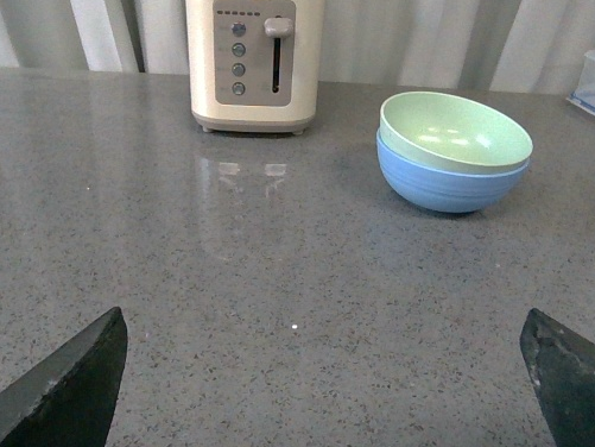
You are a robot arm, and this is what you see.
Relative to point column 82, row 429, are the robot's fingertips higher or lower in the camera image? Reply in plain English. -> In the camera image, the robot's fingertips appear higher than point column 82, row 429.
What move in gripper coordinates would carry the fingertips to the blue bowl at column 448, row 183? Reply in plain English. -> The TCP reaches the blue bowl at column 448, row 183 after a tool-frame translation of 0.134 m to the right, 0.095 m down and 0.276 m forward.
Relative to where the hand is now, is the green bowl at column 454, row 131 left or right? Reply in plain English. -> To bring the tool in line with the green bowl at column 454, row 131, nudge it right.
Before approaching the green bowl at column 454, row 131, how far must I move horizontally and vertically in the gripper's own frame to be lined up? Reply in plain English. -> To line the gripper up with the green bowl at column 454, row 131 in its own frame, it should move 0.176 m to the right and 0.090 m down.
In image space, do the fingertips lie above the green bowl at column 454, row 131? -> Nope.
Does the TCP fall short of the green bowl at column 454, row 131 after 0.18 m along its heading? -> yep
